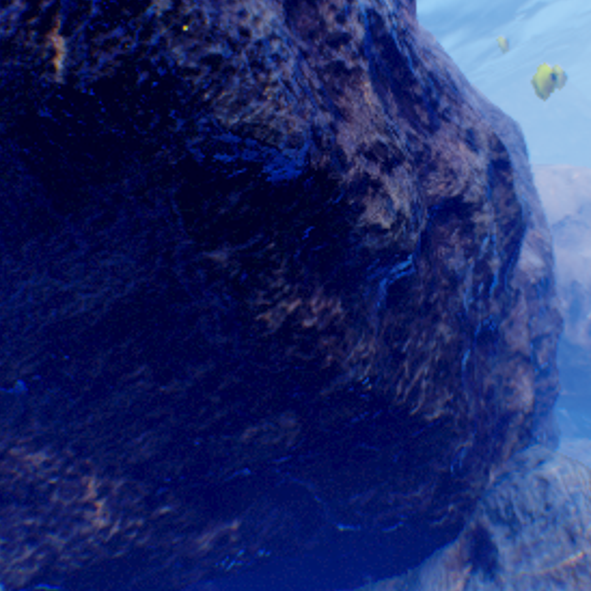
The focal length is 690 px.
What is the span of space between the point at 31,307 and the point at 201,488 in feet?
5.35

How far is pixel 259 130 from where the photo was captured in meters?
2.96

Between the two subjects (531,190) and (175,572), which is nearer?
(175,572)

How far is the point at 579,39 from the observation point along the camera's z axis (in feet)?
118

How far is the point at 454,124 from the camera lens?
4490 mm

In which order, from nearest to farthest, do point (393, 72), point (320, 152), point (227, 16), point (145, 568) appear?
point (227, 16) < point (320, 152) < point (393, 72) < point (145, 568)

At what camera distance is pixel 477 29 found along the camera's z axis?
25.7m

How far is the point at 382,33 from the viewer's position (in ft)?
13.0

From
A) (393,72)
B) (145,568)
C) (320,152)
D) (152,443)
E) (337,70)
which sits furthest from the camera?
(145,568)

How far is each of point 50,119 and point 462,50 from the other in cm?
2815

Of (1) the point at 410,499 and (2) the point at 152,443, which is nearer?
(2) the point at 152,443

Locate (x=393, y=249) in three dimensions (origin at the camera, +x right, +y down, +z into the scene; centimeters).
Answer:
(54, -27, 365)

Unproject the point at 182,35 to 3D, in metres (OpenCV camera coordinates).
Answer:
(-0.44, -1.03, 2.65)

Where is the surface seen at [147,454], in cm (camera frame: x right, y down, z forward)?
(-83, 88, 447)

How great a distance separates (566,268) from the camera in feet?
39.7

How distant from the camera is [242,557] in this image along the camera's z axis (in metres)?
5.33

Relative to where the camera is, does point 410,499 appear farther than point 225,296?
Yes

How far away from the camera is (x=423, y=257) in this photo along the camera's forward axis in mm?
4097

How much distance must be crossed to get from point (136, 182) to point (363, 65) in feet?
4.58

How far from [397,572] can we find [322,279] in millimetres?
3059

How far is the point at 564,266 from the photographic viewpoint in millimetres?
12103

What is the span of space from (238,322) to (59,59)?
1.58 meters

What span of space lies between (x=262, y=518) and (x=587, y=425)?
34.7 ft
